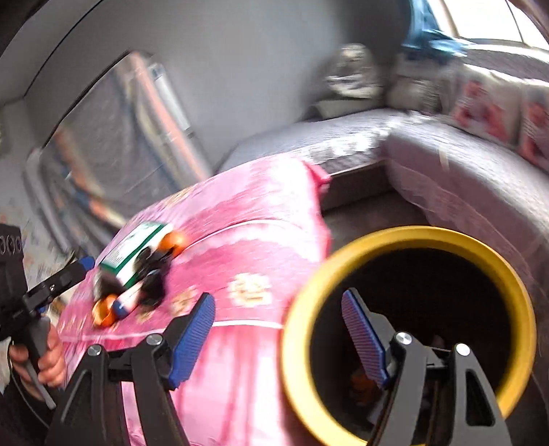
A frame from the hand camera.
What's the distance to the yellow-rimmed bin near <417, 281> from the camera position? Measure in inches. 9.9 in
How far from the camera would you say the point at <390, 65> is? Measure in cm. 135.6 cm
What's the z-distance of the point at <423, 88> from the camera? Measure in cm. 97.3 cm
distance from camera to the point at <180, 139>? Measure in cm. 144.6 cm
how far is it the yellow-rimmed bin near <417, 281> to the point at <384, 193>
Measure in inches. 41.4 in
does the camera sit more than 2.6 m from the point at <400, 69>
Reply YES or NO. NO
